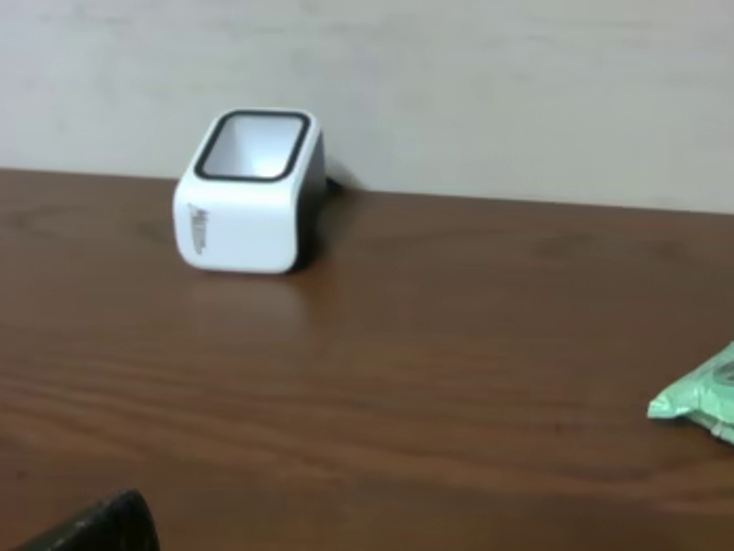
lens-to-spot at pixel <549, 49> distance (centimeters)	52.5
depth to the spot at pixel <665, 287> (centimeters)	46.1
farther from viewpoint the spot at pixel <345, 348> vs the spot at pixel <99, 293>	spot at pixel <99, 293>
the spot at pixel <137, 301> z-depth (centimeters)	48.5
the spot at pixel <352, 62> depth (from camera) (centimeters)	57.5
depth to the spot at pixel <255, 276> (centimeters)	50.8
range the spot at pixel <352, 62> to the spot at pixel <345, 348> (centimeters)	26.7
